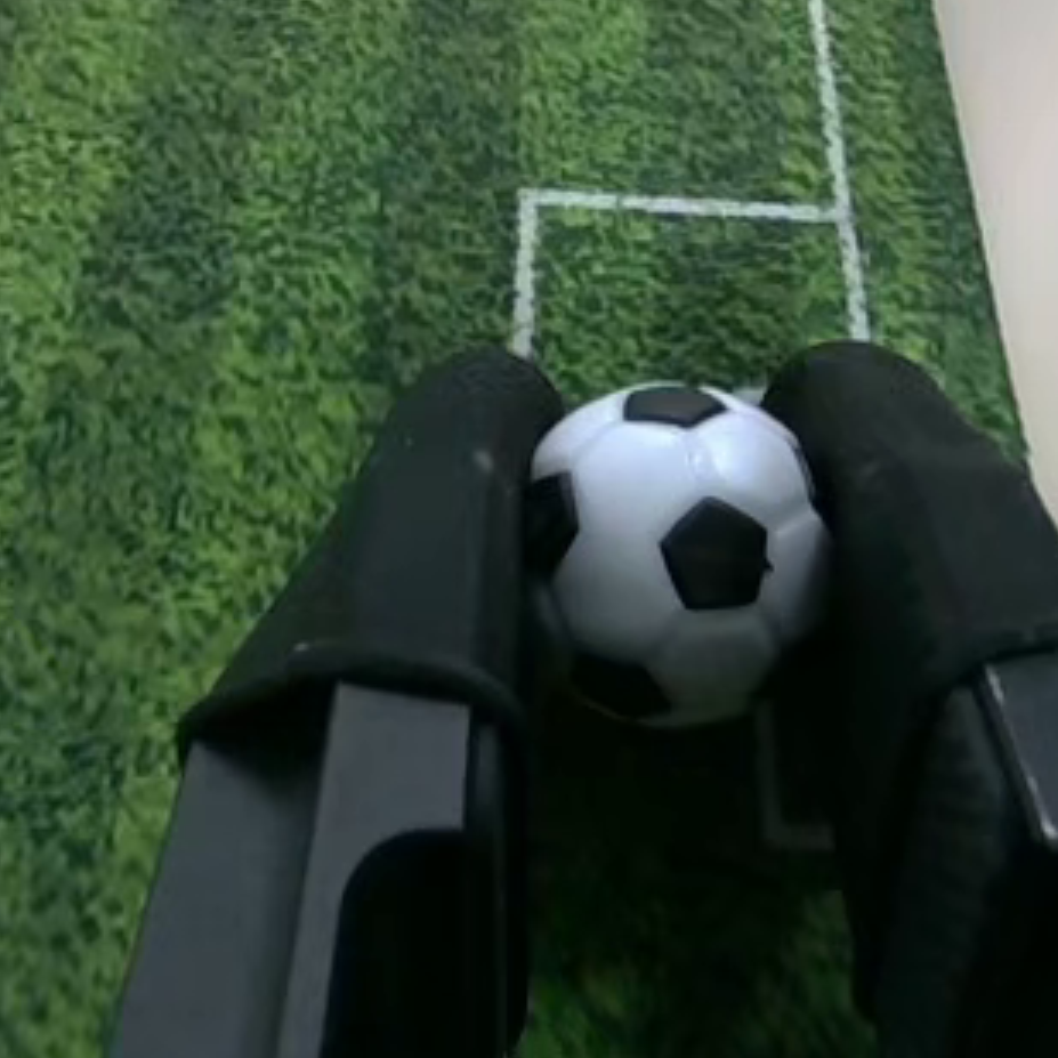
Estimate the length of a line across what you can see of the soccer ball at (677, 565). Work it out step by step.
Actual size ≈ 2.0 cm
Opposite edges: (677, 388), (677, 724)
Apparent size = 724 − 388 = 336 px
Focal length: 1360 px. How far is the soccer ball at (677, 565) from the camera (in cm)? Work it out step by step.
Depth = focal length × actual size / apparent size = 1360 × 2.0 / 336 = 8.1 cm
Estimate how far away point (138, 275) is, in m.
0.118
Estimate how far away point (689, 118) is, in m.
0.130
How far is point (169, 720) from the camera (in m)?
0.095
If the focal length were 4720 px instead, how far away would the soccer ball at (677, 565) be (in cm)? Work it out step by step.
Depth = focal length × actual size / apparent size = 4720 × 2.0 / 336 = 28.1 cm
